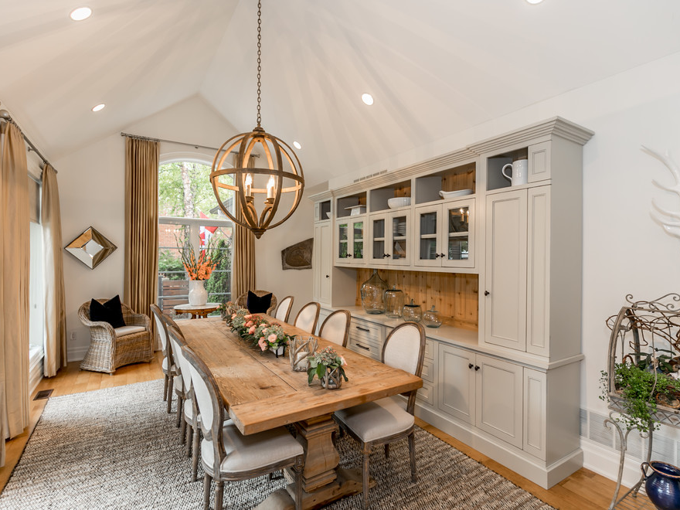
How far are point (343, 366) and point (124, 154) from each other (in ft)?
16.4

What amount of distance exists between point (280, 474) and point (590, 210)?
2.80 meters

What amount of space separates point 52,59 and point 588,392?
14.6 ft

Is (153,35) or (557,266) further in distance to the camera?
(153,35)

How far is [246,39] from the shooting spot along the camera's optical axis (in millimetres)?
3956

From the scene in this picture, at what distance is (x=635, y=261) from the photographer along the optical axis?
2.29m

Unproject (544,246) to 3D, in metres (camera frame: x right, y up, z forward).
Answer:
(1.35, 0.06, 2.36)

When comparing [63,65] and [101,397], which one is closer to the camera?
[63,65]

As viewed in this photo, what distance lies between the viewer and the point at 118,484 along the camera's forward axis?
2.28m

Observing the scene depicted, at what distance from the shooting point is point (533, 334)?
2.40m

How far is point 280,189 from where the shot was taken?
2389mm

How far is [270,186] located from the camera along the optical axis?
2614 millimetres

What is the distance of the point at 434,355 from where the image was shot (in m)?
3.11

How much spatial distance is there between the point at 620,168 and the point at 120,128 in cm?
588

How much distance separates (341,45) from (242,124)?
294 centimetres

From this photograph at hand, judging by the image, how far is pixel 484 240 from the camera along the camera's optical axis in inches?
108

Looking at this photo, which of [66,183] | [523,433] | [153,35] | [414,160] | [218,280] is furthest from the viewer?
[218,280]

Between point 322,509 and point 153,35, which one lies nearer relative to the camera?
point 322,509

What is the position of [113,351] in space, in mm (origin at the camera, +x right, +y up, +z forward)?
(-2765, -1188, 4391)

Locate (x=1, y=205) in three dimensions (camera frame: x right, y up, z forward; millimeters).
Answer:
(-2254, 326, 2391)

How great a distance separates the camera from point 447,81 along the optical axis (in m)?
3.02

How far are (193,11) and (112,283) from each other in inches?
150

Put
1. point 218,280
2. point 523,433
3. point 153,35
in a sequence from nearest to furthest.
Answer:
point 523,433 < point 153,35 < point 218,280
